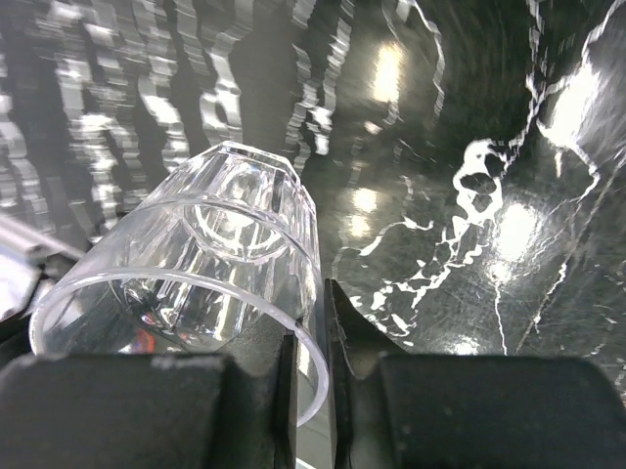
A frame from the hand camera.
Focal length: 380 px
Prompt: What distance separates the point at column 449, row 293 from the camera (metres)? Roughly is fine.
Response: 0.23

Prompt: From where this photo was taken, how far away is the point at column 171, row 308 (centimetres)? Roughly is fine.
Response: 14

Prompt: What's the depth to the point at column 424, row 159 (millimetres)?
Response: 201

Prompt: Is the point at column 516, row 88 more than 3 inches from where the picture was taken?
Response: yes

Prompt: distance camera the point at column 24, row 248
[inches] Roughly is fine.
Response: 18

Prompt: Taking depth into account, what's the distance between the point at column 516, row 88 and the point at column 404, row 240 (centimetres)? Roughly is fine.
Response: 10

